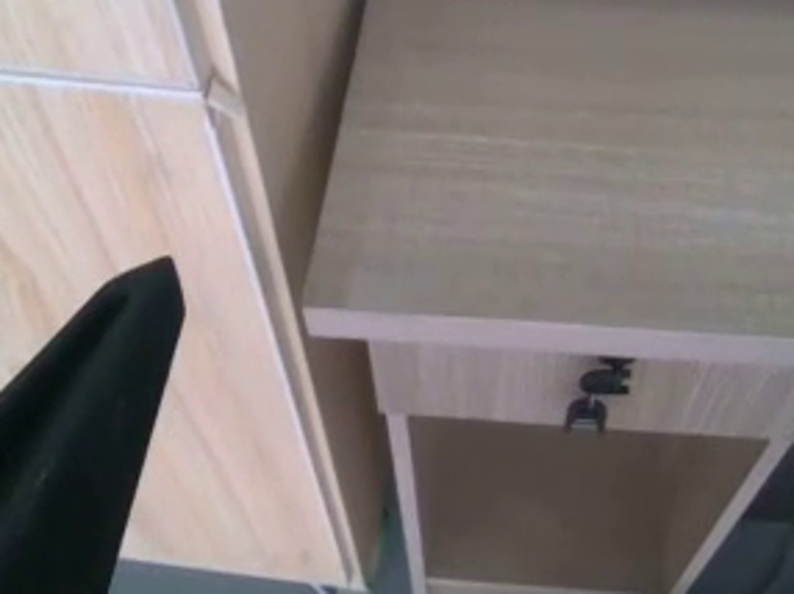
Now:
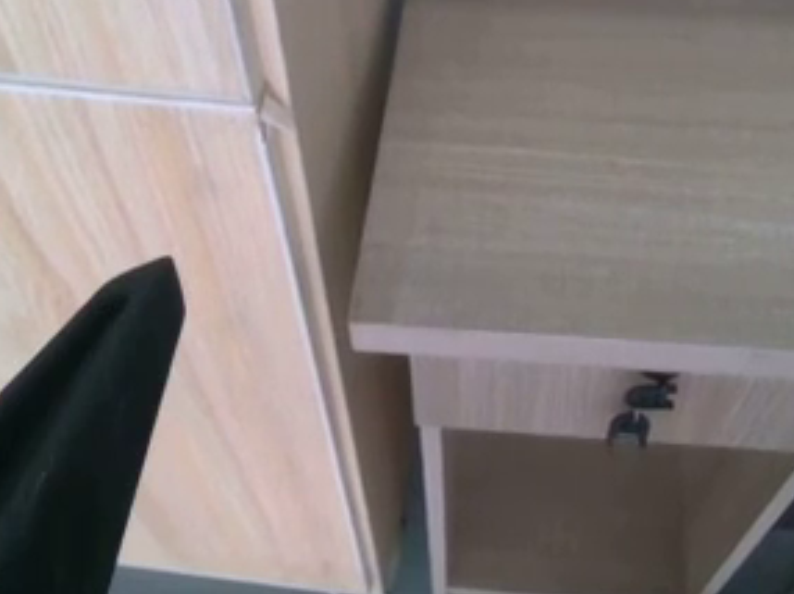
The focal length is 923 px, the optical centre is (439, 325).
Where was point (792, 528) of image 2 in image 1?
[772, 519]
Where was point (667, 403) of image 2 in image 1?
[623, 389]
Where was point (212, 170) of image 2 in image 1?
[164, 156]
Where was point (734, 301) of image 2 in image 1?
[687, 286]
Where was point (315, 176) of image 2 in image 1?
[271, 163]
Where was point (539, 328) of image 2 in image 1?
[492, 313]
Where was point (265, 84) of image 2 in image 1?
[212, 71]
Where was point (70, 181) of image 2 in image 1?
[26, 168]
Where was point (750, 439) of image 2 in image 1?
[710, 426]
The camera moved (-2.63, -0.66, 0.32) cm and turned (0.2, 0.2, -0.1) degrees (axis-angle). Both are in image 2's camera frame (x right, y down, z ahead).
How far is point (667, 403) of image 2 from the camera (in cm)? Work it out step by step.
Match in image 1: (623, 389)
Lens distortion: small
Corrected for the turn = (623, 389) rotated by (-0.2, -0.2, 0.1) degrees = (620, 393)
Parallax in x = 620 − 667 = -47 px
Pixels from centre = 620 − 439 = 181 px
Depth = (focal length × move right − pixels from centre × move ahead) / parallax = (923 × (-2.63) − 181 × 0.32) / (-47) = (-2427.49 − 57.92) / (-47) = -2485.41 / (-47) = 52.9 cm
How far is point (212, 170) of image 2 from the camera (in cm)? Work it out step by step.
Match in image 1: (164, 156)
Lens distortion: small
Corrected for the turn = (164, 156) rotated by (-0.2, -0.2, 0.1) degrees = (161, 159)
Parallax in x = 161 − 212 = -51 px
Pixels from centre = 161 − 439 = -278 px
Depth = (focal length × move right − pixels from centre × move ahead) / parallax = (923 × (-2.63) − (-278) × 0.32) / (-51) = (-2427.49 − (-88.96)) / (-51) = -2338.53 / (-51) = 45.9 cm
